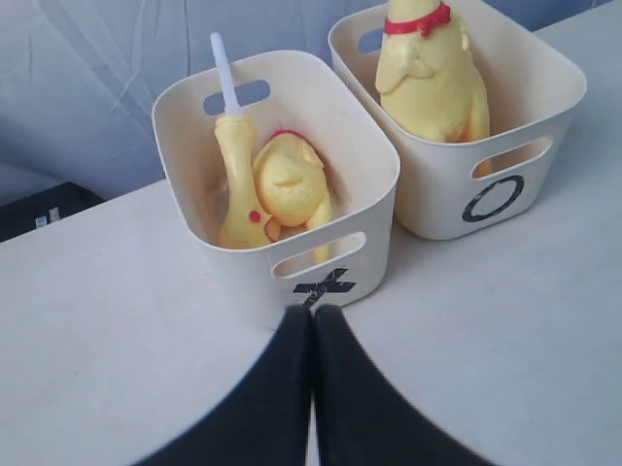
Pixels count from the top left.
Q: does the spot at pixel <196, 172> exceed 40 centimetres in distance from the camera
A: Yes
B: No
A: A: Yes
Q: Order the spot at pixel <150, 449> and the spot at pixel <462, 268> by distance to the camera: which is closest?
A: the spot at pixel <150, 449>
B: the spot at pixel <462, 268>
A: A: the spot at pixel <150, 449>
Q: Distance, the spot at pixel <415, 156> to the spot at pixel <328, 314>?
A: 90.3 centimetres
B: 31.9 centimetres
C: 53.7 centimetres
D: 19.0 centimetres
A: B: 31.9 centimetres
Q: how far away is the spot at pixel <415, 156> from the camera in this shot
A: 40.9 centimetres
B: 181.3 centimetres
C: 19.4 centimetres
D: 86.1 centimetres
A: A: 40.9 centimetres
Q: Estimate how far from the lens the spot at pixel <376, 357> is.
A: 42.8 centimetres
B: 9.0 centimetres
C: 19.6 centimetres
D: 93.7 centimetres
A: A: 42.8 centimetres
